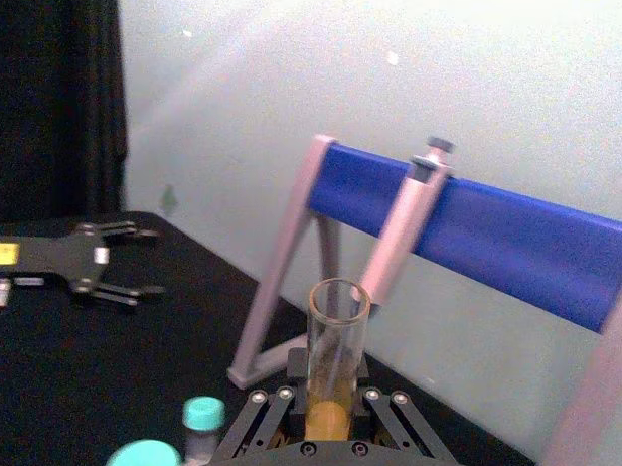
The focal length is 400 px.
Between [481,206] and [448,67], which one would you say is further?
[448,67]

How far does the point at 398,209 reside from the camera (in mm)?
300

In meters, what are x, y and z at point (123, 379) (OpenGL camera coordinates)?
(-0.199, -0.156, -0.416)

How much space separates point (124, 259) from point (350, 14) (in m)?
0.517

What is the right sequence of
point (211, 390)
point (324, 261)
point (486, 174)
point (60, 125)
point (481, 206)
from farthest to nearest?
point (60, 125), point (324, 261), point (211, 390), point (486, 174), point (481, 206)

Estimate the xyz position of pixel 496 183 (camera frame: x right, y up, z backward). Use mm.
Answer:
(184, 49, -392)

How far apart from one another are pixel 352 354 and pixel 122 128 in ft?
3.137

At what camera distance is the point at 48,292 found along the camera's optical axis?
0.545 metres

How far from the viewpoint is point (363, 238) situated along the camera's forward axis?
1.668ft

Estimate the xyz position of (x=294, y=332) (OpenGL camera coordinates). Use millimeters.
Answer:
(-23, -139, -550)

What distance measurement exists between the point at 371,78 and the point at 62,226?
63.4 cm

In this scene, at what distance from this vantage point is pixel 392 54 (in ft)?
1.464

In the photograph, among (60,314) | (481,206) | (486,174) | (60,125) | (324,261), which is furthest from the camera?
(60,125)

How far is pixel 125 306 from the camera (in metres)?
0.355

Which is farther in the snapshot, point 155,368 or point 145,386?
point 155,368

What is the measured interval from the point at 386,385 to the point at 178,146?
1.931 feet

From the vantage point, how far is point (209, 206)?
74.2cm

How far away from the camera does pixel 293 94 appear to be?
0.558 meters

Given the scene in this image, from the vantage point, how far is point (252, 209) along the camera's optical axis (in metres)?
0.660

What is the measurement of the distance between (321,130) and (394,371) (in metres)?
0.328

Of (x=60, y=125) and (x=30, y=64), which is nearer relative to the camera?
(x=30, y=64)

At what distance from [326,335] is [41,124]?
3.185ft

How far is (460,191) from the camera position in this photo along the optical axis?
0.994 ft
